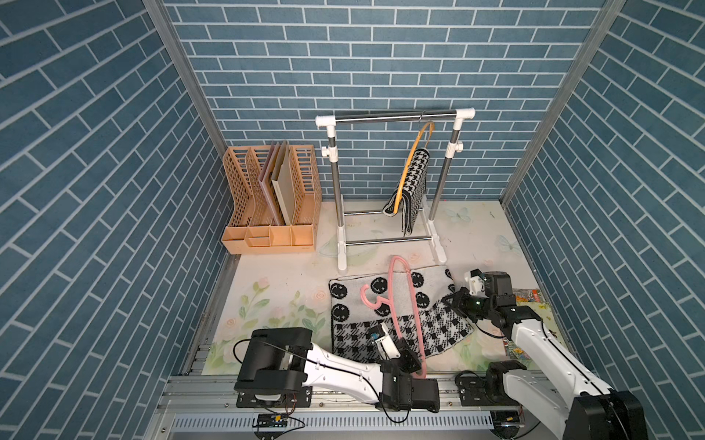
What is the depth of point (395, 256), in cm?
102.8
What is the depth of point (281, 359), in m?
0.475
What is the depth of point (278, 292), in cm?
94.9
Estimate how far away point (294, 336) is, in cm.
44.5
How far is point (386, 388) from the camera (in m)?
0.526
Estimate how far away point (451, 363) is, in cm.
80.2
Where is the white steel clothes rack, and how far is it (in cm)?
(439, 252), 101.2 cm
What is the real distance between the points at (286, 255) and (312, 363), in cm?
66.2
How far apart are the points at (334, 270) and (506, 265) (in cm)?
65.5
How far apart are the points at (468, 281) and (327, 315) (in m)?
0.464
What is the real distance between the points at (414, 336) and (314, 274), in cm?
40.9
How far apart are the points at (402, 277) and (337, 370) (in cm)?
53.9
